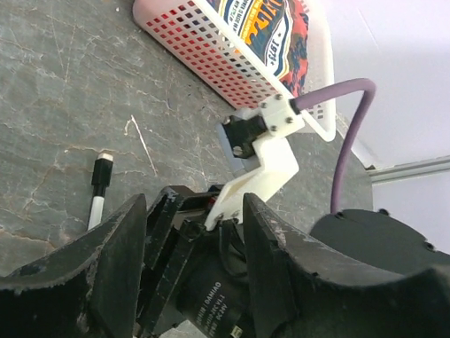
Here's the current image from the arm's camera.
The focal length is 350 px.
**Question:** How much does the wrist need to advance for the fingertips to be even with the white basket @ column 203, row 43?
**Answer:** 25.4 cm

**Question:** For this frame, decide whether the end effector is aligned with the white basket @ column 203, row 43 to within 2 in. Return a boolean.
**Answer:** False

